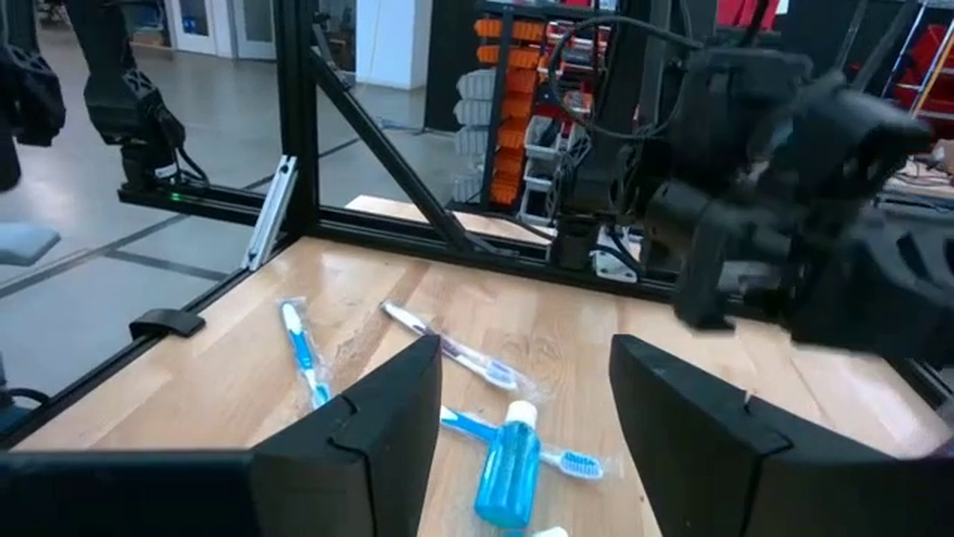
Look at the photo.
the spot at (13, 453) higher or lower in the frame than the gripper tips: lower
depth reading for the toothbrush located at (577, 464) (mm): 342
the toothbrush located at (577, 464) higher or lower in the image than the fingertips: lower
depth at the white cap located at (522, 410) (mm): 364
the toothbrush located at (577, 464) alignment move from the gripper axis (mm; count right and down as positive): (60, 194)
